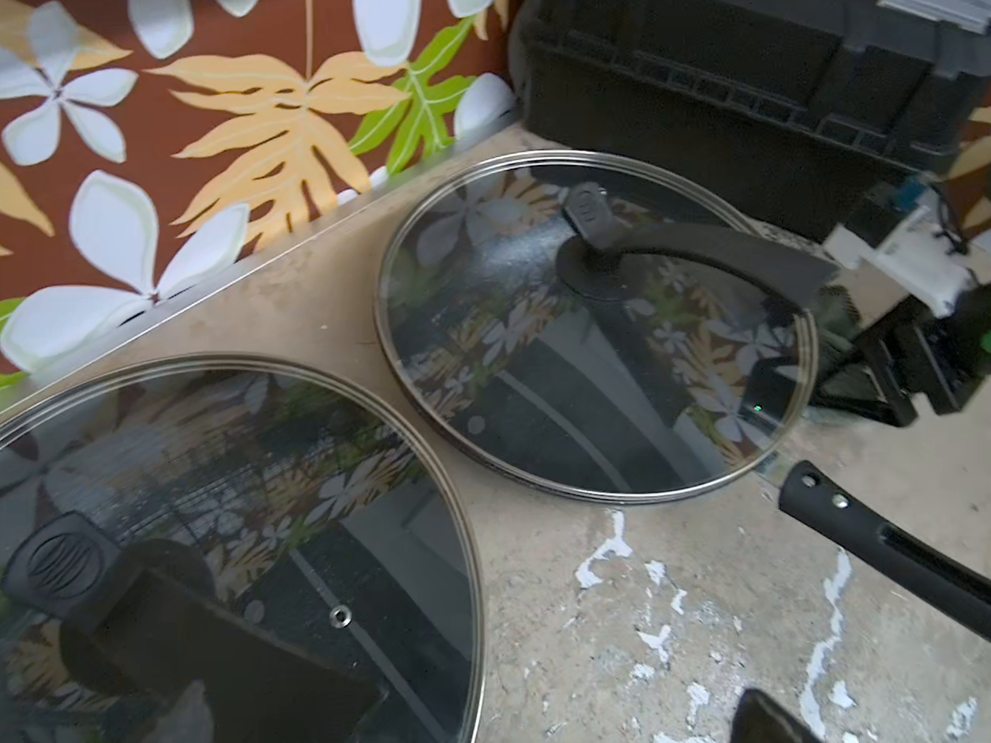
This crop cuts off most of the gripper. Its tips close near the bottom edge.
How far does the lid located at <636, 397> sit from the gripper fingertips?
About 25.9 centimetres.

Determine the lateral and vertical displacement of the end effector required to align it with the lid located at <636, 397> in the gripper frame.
Right by 9.8 centimetres, down by 4.6 centimetres.

